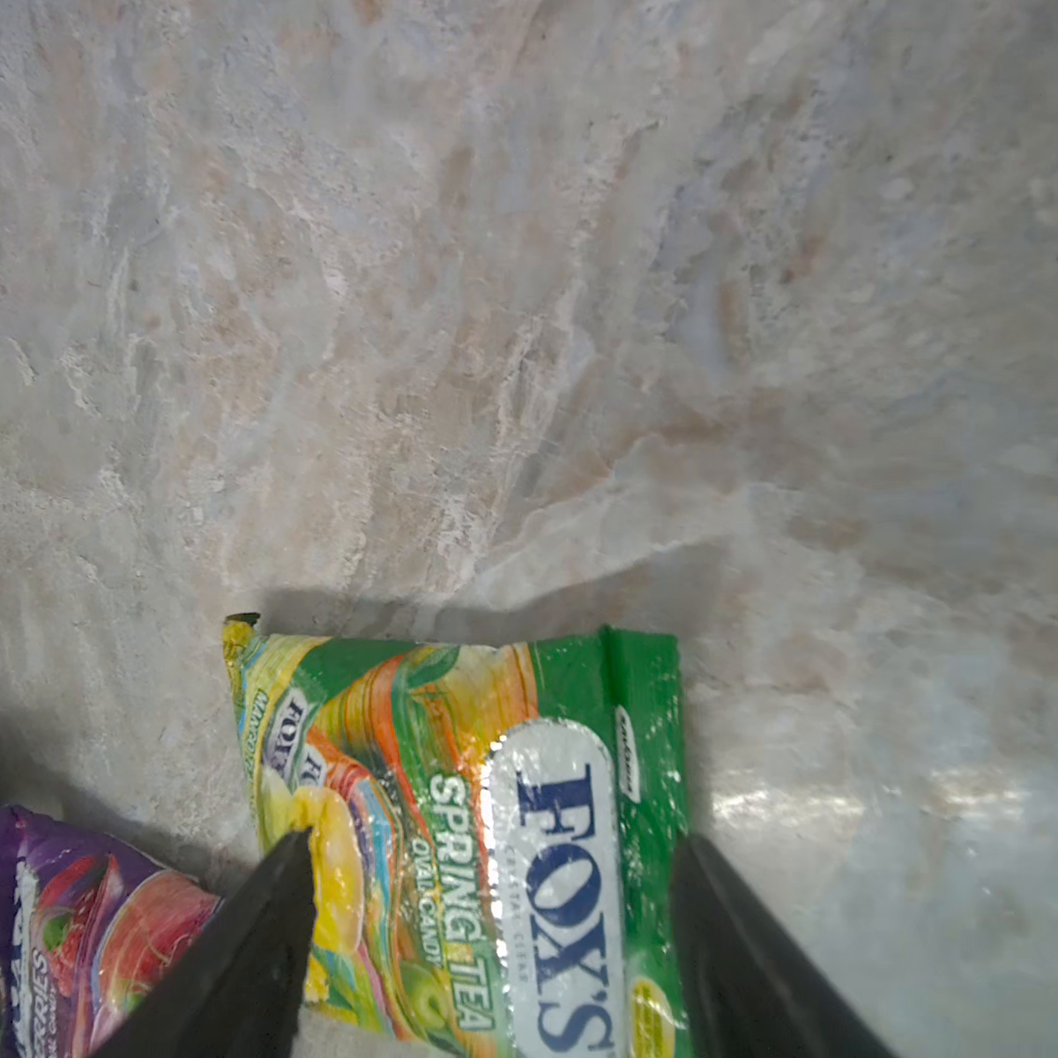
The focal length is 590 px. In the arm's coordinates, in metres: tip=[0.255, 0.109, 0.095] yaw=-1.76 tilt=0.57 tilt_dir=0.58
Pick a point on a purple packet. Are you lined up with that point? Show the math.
Purple packet: at (88, 916)
Where the gripper would land: (603, 725)
Offset right in the image: about -0.208 m
Offset up in the image: about -0.105 m
Image right, in the arm's axes = (cos(yaw), sin(yaw)) = (cos(-1.76), sin(-1.76)) = (-0.188, -0.982)
Image up, in the arm's axes = (-sin(yaw), cos(yaw)) = (0.982, -0.188)
Move = offset right * image right + offset up * image up = -0.208 * (-0.188, -0.982) + (-0.105) * (0.982, -0.188) = (-0.064, 0.224) m
New position = tip + move = (0.255, 0.109) + (-0.064, 0.224) = (0.191, 0.333) m
Distance to move = sqrt((-0.064)^2 + 0.224^2) = 0.233 m
Lined up (within 0.02 m)? 0.233 >= 0.02, so no
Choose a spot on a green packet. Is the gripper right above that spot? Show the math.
Green packet: at (481, 773)
Where the gripper would land: (603, 725)
Offset right in the image: about -0.029 m
Offset up in the image: about -0.013 m
Image right, in the arm's axes = (cos(yaw), sin(yaw)) = (cos(-1.76), sin(-1.76)) = (-0.188, -0.982)
Image up, in the arm's axes = (-sin(yaw), cos(yaw)) = (0.982, -0.188)
Move = offset right * image right + offset up * image up = -0.029 * (-0.188, -0.982) + (-0.013) * (0.982, -0.188) = (-0.007, 0.031) m
New position = tip + move = (0.255, 0.109) + (-0.007, 0.031) = (0.248, 0.140) m
Distance to move = sqrt((-0.007)^2 + 0.031^2) = 0.032 m
Lined up (within 0.02 m)? 0.032 >= 0.02, so no
